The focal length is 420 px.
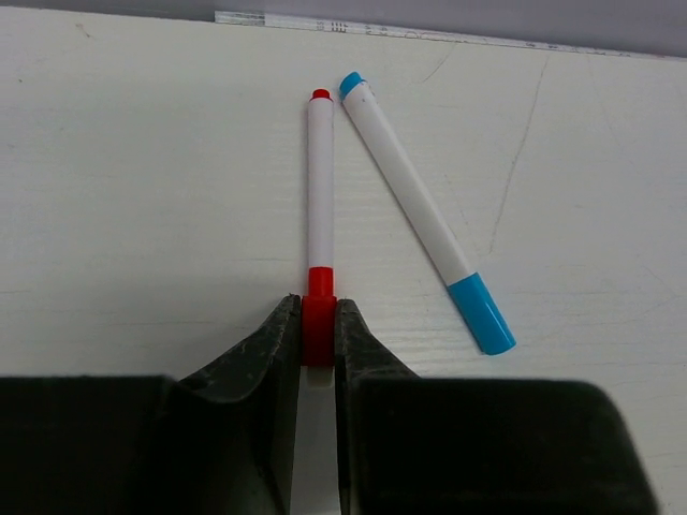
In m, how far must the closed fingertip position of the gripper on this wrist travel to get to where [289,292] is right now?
0.014

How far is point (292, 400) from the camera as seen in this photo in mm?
112

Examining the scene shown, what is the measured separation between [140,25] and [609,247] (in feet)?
0.714

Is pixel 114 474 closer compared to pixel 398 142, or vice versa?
pixel 114 474

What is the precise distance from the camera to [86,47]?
163 mm

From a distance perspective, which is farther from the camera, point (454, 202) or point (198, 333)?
point (454, 202)

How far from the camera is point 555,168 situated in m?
0.186

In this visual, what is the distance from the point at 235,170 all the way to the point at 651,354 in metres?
0.185

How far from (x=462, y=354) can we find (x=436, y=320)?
0.053ft

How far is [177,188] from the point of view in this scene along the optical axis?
157 mm

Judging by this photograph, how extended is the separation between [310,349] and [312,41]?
0.428ft

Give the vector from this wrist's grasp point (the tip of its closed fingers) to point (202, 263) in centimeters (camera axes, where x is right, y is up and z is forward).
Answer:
(-4.3, 1.6, 0.3)

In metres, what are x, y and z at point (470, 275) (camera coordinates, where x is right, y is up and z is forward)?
(0.051, -0.005, 0.160)

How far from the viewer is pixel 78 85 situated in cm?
16.0

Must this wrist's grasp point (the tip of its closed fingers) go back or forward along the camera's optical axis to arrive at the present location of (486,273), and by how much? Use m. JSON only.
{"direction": "forward", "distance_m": 0.020}

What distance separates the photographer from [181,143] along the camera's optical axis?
0.528 feet

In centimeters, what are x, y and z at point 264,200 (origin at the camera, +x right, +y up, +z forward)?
(-2.7, 2.3, 16.1)

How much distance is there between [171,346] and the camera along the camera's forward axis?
0.144 m

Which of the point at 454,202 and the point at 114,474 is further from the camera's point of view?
the point at 454,202

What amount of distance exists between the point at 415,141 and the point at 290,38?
7.0 centimetres

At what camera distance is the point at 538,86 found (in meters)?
0.194

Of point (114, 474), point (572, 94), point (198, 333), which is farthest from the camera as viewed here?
point (572, 94)

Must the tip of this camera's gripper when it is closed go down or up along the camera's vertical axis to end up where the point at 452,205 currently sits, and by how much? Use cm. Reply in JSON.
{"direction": "up", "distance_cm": 4.0}

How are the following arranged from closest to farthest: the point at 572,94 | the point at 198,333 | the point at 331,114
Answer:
the point at 198,333
the point at 331,114
the point at 572,94

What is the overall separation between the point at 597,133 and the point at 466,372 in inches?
5.10

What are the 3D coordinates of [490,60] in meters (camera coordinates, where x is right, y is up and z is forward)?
(0.071, 0.093, 0.193)

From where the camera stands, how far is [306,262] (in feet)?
0.519
